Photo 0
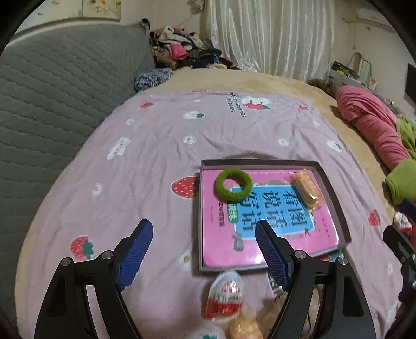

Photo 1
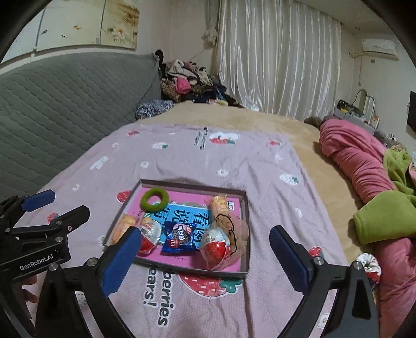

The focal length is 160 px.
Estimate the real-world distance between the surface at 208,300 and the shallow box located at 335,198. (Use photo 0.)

about 33.3 cm

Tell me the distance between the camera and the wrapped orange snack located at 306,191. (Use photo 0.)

about 29.5 cm

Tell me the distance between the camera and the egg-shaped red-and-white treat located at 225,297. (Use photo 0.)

about 16.4 cm

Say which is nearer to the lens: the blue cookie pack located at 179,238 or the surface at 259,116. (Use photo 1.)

the blue cookie pack located at 179,238

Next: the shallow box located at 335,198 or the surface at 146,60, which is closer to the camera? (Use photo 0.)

the shallow box located at 335,198

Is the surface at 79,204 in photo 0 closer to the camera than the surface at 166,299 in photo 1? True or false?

false

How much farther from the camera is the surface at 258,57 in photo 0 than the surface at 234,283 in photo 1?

150.2 cm

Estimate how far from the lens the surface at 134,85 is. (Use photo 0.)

about 87.9 cm

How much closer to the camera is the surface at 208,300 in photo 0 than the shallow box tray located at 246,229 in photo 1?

12.6 cm

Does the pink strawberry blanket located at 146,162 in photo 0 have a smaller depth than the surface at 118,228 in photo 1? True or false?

false

